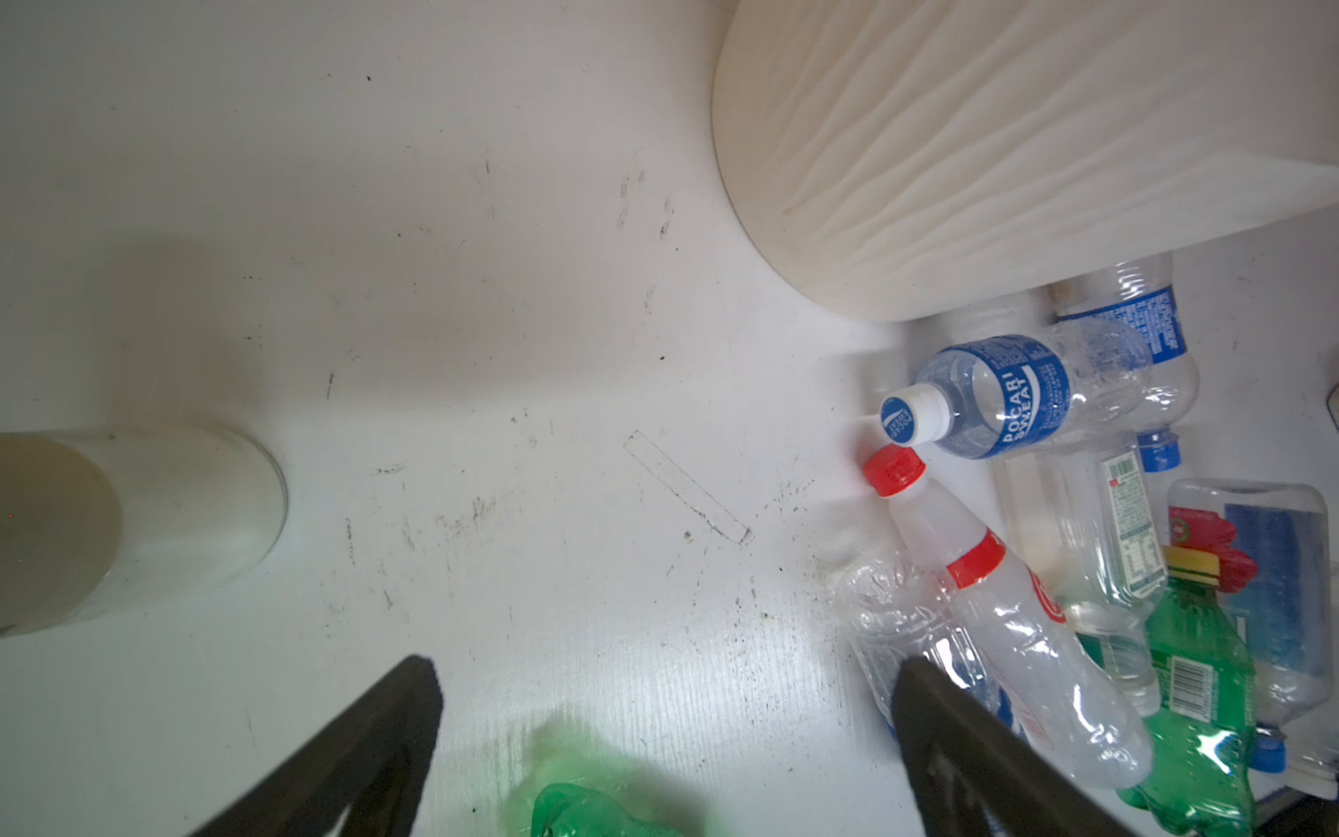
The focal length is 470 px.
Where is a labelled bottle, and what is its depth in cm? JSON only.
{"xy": [1006, 390], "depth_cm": 24.2}
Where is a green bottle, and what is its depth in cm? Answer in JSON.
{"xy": [1201, 727], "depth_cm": 27.8}
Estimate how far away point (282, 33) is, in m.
0.220
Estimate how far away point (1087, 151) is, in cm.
13.3
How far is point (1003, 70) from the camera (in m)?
0.131
